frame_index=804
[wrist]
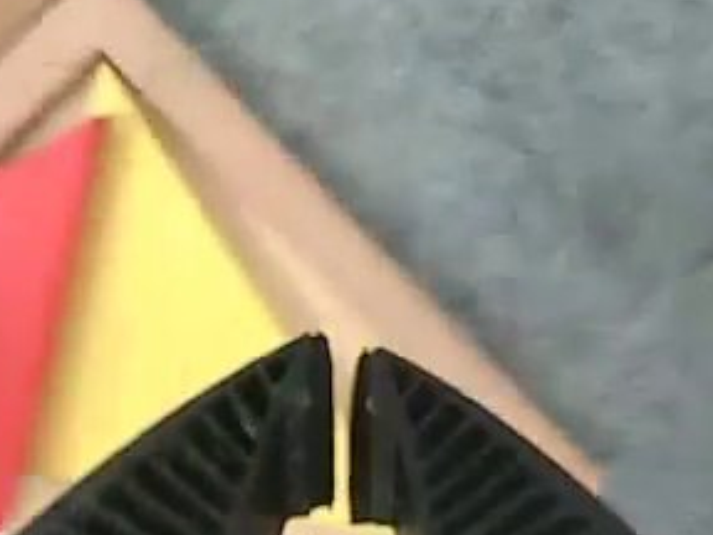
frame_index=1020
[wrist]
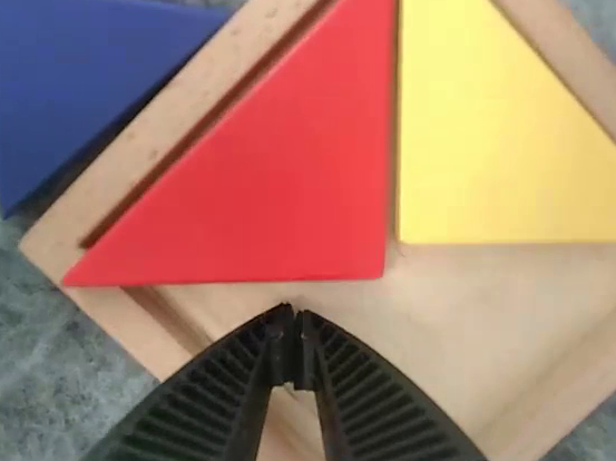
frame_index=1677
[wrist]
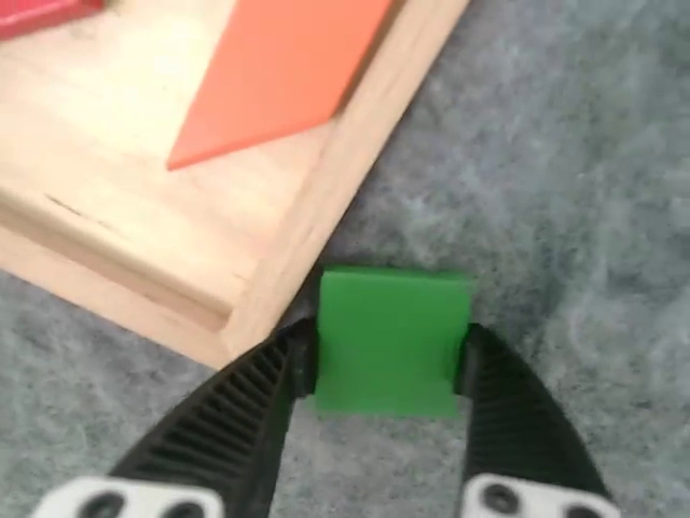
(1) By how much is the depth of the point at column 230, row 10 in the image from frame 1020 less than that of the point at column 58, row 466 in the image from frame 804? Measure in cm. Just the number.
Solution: 7.4
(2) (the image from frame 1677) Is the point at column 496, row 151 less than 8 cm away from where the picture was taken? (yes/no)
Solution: No.
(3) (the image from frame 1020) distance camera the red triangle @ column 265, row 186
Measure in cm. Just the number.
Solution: 12.4
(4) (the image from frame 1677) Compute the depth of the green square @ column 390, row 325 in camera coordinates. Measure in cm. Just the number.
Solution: 11.7
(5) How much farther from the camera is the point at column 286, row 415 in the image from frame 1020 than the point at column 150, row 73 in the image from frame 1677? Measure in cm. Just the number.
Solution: 2.9
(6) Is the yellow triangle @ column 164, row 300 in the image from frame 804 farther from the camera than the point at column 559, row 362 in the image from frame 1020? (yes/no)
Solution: Yes.
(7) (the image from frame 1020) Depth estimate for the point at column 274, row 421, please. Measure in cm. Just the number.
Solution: 13.7
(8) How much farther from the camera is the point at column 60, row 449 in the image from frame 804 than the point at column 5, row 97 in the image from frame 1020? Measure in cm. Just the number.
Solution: 8.9
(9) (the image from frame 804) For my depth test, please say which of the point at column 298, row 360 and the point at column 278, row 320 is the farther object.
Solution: point at column 278, row 320
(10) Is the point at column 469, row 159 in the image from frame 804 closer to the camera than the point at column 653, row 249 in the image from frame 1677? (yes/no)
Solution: No.
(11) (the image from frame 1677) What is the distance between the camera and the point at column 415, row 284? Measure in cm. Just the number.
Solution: 11.4
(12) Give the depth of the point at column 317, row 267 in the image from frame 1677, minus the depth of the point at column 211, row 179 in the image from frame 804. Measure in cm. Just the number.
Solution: -7.5
